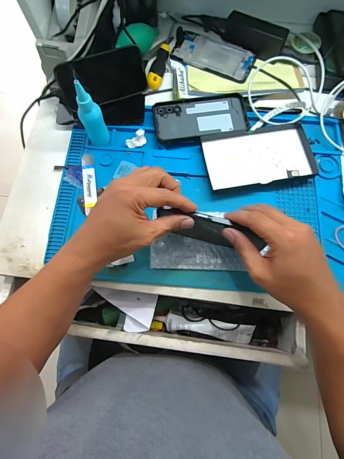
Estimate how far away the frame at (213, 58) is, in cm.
50.4
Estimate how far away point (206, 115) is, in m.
0.455
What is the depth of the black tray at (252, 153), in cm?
44.0
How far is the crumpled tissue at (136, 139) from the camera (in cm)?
45.5
